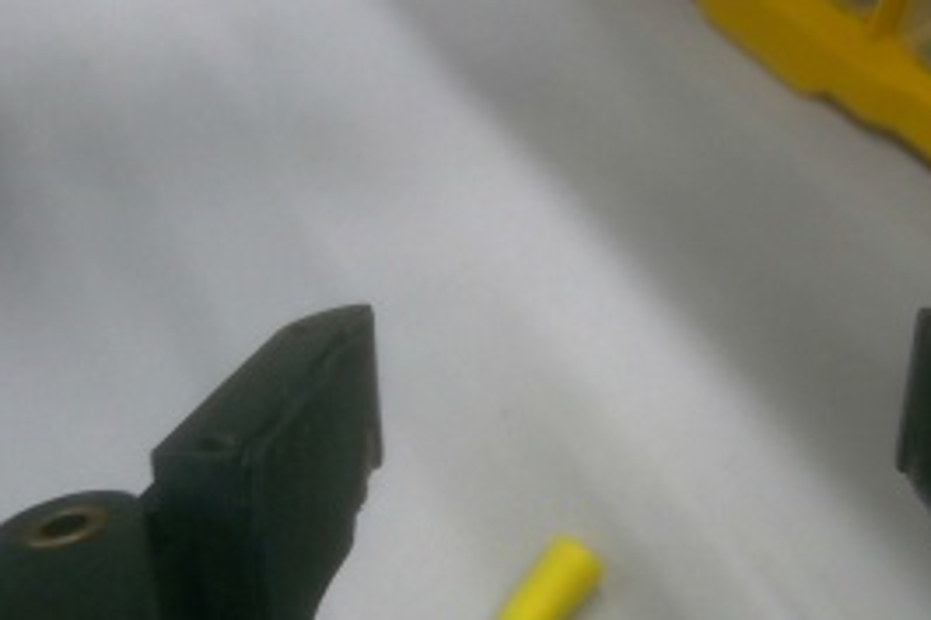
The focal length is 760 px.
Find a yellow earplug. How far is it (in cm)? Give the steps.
Pixel: (547, 597)
Endpoints: (519, 583), (567, 618)
Size in pixels = sqrt((567 - 519)^2 + (618 - 583)^2) = 59 px
True size ≈ 1.1 cm
Depth = focal length * true size / size in pixels = 760 * 1.1 / 59 = 14.2 cm
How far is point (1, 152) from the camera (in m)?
0.223
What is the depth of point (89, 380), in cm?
18.3
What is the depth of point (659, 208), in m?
0.217
